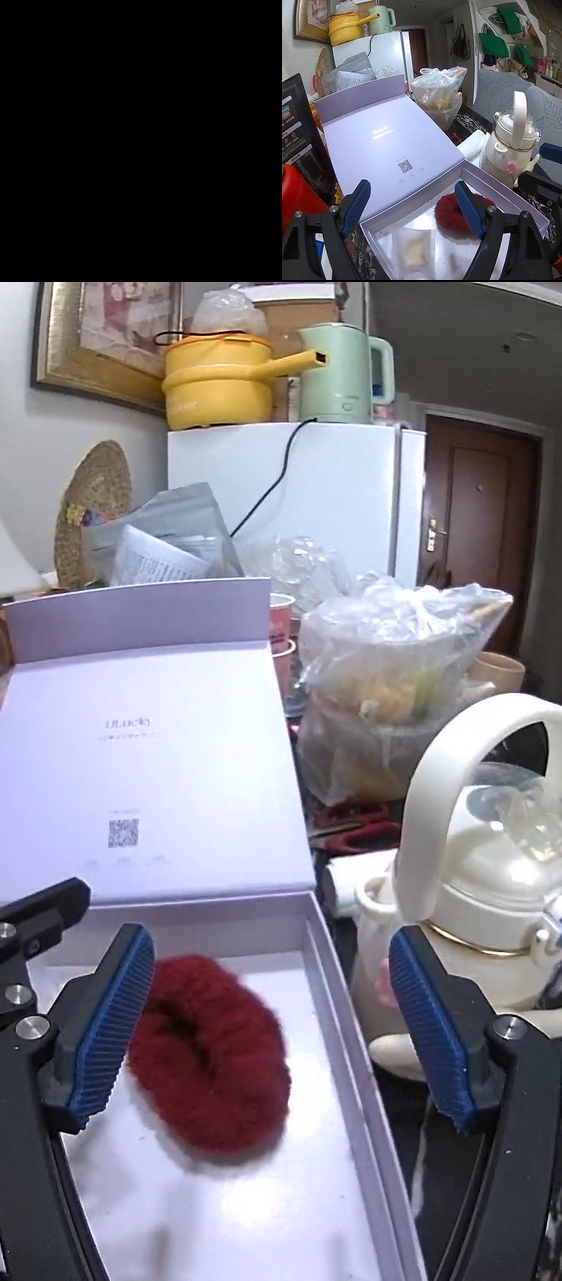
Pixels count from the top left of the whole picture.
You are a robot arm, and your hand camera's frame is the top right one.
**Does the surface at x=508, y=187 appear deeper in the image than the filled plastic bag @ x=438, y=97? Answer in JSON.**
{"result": false}

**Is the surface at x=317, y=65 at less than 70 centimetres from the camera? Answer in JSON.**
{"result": true}

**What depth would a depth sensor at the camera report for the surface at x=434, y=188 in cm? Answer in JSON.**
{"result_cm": 22.1}

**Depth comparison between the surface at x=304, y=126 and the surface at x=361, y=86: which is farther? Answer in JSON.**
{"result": "surface at x=361, y=86"}

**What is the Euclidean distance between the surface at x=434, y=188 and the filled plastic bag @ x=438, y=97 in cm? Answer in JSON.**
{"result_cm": 23.5}

